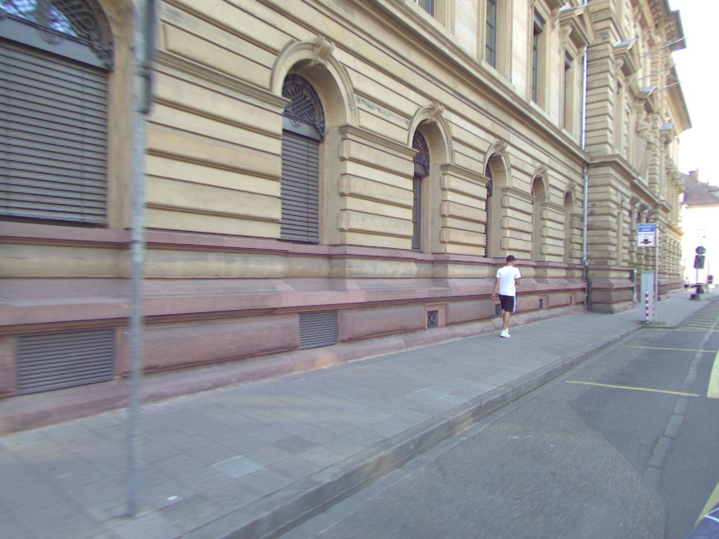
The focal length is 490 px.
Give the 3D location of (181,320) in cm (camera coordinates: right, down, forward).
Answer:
(-193, 53, 521)

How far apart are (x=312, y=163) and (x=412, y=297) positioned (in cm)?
299

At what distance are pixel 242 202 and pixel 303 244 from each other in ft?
4.91

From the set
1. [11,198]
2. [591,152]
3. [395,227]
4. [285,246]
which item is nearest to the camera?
[11,198]

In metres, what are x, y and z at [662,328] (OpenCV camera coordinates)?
(8.85, 1.67, 15.02)

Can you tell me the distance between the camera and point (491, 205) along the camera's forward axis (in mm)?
13370

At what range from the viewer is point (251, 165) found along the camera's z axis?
6019 millimetres

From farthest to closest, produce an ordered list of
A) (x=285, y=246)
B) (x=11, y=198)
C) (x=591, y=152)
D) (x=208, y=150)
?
(x=591, y=152) → (x=285, y=246) → (x=208, y=150) → (x=11, y=198)

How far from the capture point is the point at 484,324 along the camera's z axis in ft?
37.5

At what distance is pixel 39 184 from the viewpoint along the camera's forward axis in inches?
179

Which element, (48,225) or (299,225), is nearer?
(48,225)

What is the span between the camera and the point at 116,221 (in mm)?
5069

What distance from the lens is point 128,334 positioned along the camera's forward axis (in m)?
4.64

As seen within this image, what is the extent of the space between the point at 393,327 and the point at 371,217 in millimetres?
1806

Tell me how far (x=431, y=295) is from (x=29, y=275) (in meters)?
6.77

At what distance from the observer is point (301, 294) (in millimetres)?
6501

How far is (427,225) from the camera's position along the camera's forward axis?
34.8 feet

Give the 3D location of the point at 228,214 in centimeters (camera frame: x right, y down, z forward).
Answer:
(-159, -64, 585)

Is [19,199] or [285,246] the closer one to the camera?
[19,199]

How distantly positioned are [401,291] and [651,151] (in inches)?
970

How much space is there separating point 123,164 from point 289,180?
263 cm

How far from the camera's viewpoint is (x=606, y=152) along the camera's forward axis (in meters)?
19.1
